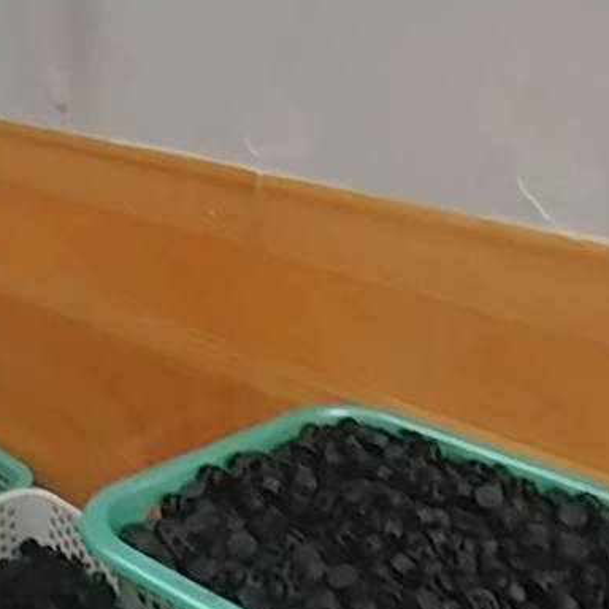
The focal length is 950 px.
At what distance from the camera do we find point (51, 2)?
886mm

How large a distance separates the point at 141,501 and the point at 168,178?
1.282ft

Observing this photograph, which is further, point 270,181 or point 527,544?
point 270,181

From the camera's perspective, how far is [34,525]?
3.110ft

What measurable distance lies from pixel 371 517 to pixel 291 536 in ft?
0.18

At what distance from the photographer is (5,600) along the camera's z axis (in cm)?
80.0

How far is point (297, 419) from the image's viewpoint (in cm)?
70.9

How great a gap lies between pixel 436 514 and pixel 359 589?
0.11 metres

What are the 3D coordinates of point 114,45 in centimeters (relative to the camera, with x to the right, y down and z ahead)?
(-17.0, -23.1, 85.8)

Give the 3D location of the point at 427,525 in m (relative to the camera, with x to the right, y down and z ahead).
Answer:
(0.075, 0.136, 0.587)

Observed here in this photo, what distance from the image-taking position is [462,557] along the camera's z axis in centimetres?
56.1

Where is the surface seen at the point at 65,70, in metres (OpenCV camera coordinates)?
(-0.232, -0.227, 0.925)

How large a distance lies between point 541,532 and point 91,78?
596 mm

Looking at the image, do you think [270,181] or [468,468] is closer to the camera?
[468,468]

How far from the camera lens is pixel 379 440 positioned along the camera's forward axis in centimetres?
67.7

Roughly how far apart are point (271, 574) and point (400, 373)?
1.292ft

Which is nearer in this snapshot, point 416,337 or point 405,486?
point 405,486

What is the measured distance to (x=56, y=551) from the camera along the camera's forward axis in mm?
946

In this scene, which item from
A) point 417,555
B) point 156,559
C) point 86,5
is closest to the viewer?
point 156,559

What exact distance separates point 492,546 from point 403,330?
0.30 metres

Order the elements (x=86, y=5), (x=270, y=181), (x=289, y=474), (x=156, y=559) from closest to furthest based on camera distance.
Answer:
(x=156, y=559) < (x=289, y=474) < (x=270, y=181) < (x=86, y=5)

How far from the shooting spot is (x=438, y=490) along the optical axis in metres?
0.63

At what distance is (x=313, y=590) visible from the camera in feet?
1.66
